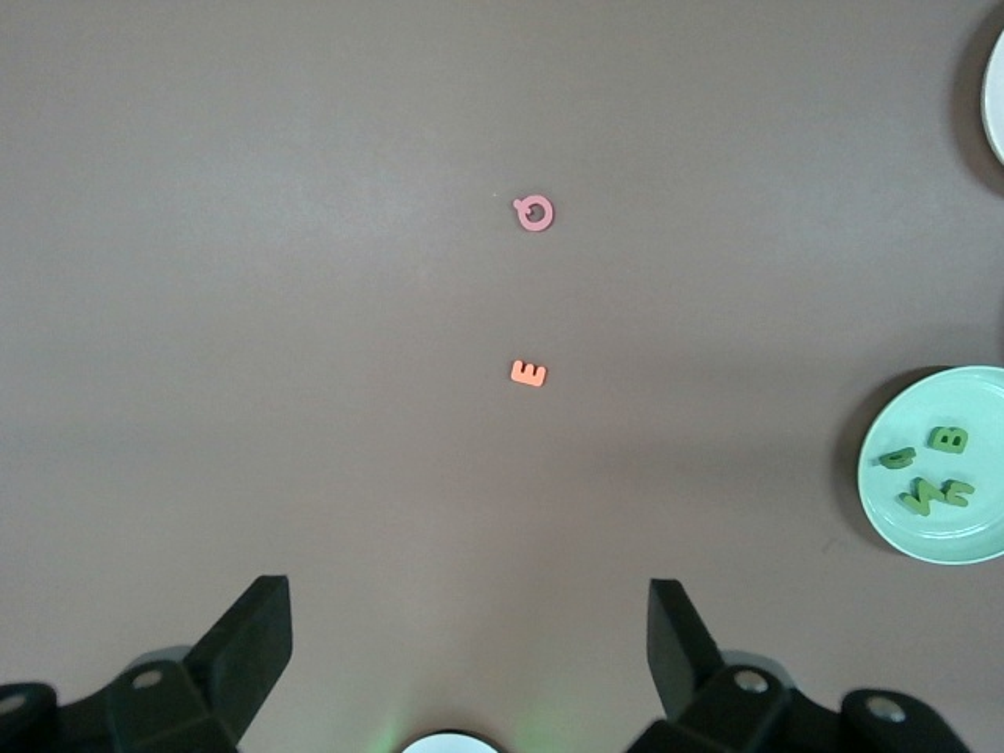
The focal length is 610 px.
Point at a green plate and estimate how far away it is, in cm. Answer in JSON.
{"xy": [957, 399], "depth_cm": 58.3}
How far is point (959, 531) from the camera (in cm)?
60.7
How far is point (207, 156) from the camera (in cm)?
58.4
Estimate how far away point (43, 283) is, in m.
0.61
